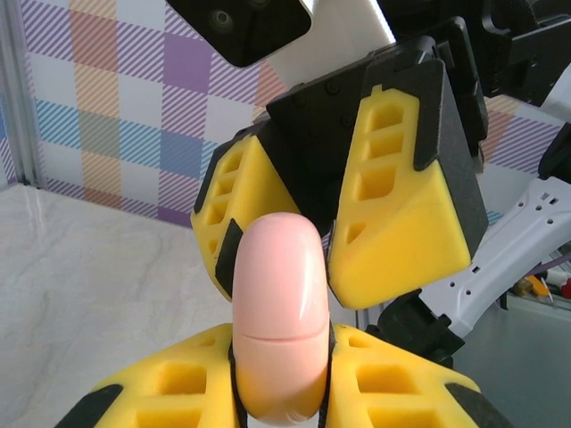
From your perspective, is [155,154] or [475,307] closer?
[475,307]

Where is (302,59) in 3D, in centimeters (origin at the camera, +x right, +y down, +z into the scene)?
(0.9, -6.4, 14.3)

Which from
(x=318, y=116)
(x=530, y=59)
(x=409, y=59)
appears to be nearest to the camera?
(x=409, y=59)

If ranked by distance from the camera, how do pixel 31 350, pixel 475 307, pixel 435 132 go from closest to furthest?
pixel 435 132
pixel 475 307
pixel 31 350

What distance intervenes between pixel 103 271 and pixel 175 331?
16.7 centimetres

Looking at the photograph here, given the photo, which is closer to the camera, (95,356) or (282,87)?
(95,356)

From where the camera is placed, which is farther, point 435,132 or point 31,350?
point 31,350

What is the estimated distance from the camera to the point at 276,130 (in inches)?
5.95

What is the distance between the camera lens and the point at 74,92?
2.241ft

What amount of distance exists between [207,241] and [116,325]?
42.8 cm

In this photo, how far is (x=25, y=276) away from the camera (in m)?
0.513

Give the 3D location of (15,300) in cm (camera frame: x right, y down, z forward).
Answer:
(-36.2, 11.7, 47.4)

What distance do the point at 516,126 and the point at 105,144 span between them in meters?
0.781

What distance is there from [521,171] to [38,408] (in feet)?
2.605

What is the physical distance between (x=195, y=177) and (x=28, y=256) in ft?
1.058

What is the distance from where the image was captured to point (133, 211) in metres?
0.796

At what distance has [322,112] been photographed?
5.75 inches

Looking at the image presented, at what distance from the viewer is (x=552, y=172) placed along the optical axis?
37.5cm

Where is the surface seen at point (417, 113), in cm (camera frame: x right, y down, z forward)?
(3.7, -2.7, 9.4)

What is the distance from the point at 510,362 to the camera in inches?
22.28

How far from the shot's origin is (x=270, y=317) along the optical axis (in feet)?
0.212

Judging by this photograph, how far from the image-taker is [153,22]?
1.979 feet

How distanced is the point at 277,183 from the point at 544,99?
19.4 cm
